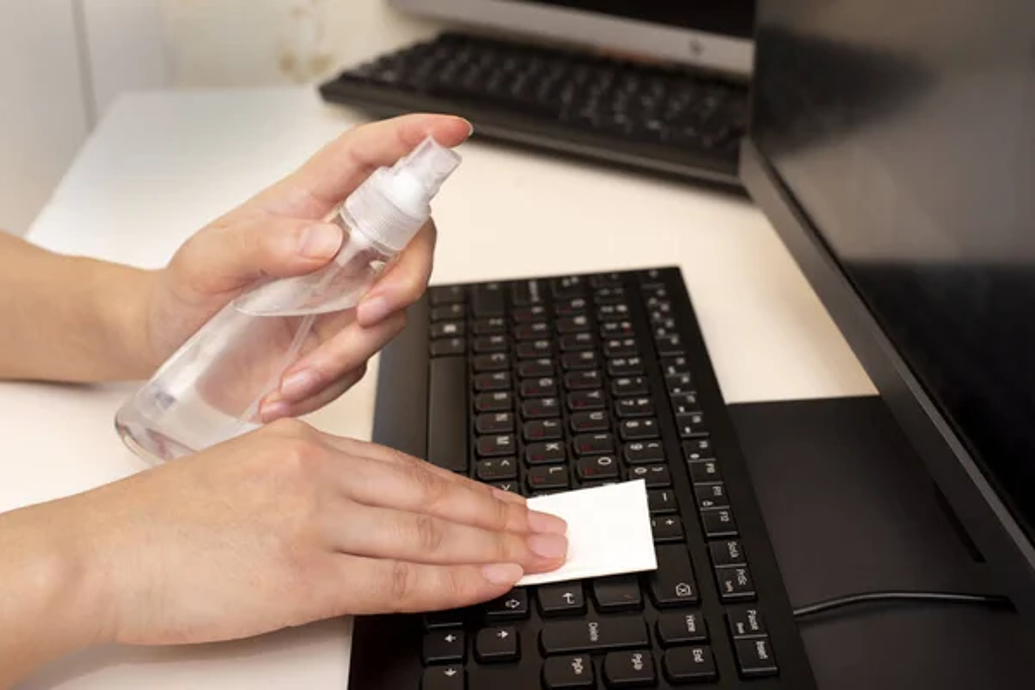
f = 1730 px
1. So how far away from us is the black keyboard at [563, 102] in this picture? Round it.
approximately 50 inches
